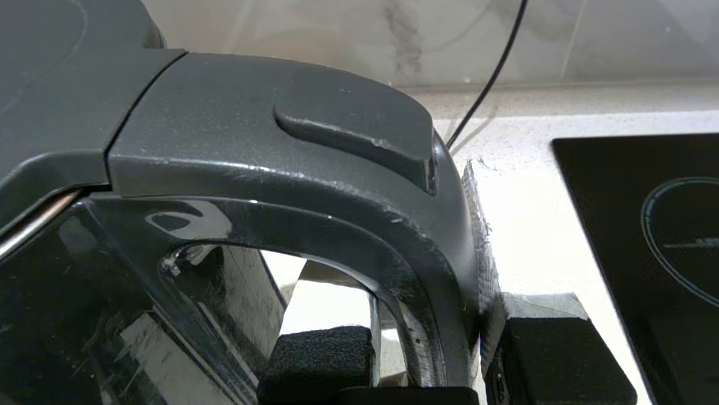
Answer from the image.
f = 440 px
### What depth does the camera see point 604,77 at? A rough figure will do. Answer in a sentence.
I'd estimate 582 mm.

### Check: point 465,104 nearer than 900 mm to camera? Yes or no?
Yes

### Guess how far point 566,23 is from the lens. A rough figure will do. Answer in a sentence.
It's 528 mm away.

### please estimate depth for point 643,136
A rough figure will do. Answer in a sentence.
It's 570 mm away.

